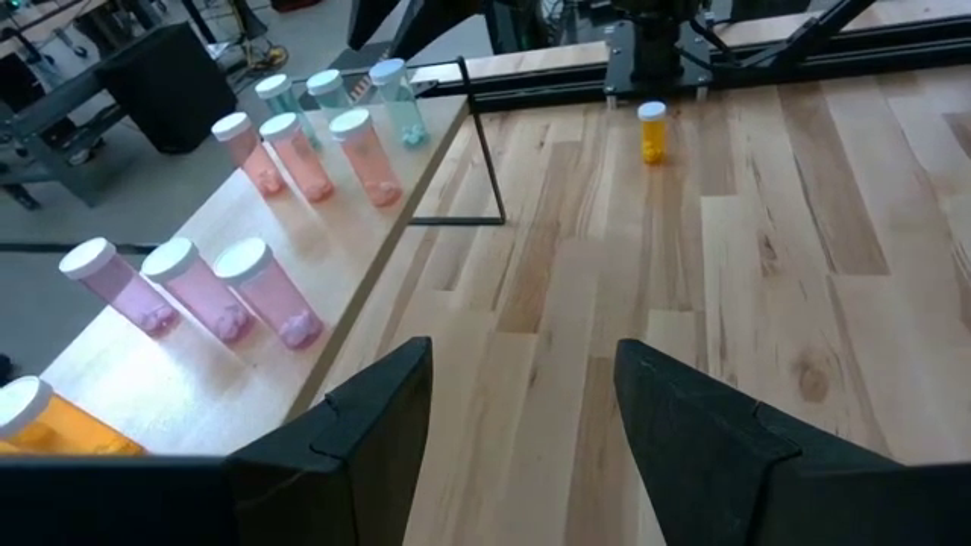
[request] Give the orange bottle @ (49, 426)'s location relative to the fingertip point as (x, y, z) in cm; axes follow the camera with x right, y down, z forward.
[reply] (-19.0, 4.3, 9.0)
